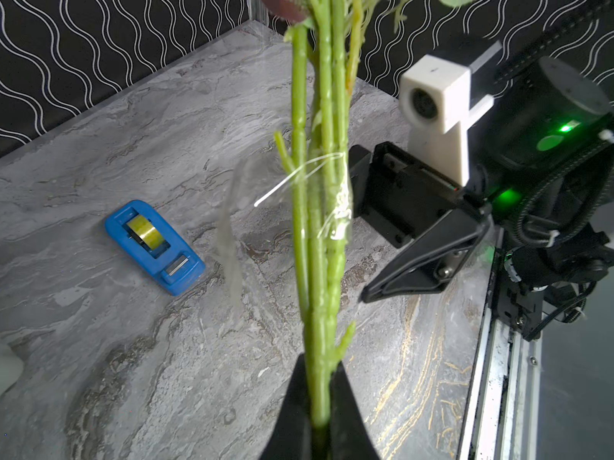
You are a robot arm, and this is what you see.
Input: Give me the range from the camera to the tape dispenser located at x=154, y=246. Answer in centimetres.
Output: 32.6 centimetres.
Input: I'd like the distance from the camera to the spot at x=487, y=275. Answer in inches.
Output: 16.1 inches.
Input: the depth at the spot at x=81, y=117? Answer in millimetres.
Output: 440 millimetres.
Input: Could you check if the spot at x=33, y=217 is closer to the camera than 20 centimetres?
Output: Nope.
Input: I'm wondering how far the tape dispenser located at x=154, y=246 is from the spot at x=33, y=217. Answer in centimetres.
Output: 17.7 centimetres.
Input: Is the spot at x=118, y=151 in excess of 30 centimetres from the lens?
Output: Yep.
